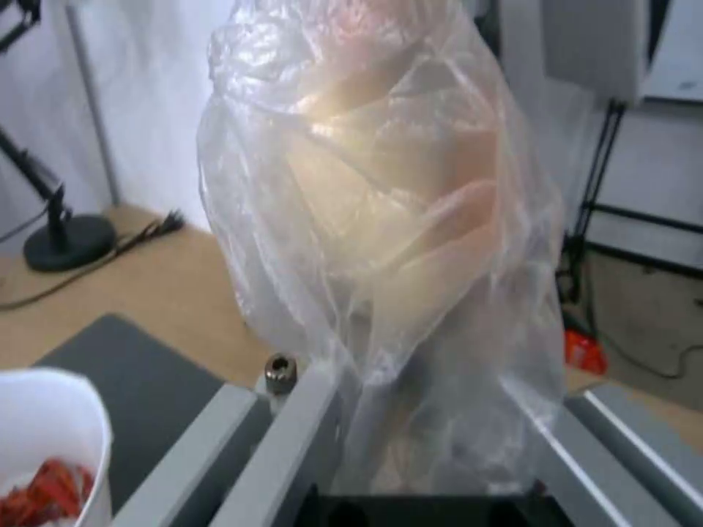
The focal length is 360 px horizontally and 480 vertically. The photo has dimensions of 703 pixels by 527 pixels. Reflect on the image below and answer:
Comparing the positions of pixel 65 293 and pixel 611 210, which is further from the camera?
pixel 611 210

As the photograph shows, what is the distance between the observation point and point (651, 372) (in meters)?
1.683

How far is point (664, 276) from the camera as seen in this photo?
2255 millimetres

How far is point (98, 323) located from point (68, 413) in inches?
8.85

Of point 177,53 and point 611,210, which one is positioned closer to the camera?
point 177,53

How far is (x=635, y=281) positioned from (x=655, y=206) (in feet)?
1.160

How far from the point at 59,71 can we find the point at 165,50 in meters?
0.276

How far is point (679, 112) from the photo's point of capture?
1973 millimetres

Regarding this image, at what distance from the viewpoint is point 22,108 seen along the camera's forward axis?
32.31 inches

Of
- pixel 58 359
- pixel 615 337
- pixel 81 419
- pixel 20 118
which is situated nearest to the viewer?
pixel 81 419

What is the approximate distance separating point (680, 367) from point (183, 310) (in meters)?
2.168

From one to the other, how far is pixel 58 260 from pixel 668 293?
281.1 centimetres

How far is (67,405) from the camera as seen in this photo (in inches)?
13.87

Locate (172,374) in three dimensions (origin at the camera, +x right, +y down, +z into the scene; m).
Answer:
(-0.245, 0.107, 0.484)

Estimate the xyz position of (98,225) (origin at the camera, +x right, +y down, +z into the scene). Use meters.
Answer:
(-0.512, -0.064, 0.717)

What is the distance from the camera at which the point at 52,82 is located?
0.757 metres

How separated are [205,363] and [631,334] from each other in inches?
83.78

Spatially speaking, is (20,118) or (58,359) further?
(20,118)

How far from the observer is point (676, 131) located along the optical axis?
2.008 metres

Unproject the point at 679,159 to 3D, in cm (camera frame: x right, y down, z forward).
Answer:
(184.5, -46.6, 204.6)

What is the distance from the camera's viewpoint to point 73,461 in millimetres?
375

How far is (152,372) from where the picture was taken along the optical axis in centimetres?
48.5

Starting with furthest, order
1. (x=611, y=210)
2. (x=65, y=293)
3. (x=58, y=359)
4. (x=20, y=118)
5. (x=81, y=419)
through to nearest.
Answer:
(x=611, y=210), (x=20, y=118), (x=65, y=293), (x=58, y=359), (x=81, y=419)
